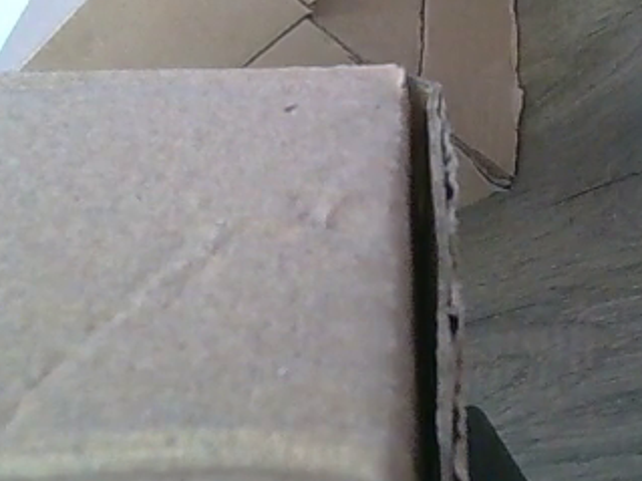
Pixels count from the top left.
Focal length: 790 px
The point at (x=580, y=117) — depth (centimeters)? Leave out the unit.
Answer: 33.4
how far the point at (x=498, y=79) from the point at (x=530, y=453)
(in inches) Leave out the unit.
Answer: 7.0
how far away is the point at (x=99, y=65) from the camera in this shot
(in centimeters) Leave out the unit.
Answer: 31.9
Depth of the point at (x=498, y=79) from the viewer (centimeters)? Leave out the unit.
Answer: 36.7
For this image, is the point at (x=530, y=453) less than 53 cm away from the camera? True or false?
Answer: True.
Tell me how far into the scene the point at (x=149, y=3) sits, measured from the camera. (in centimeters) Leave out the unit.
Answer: 29.2
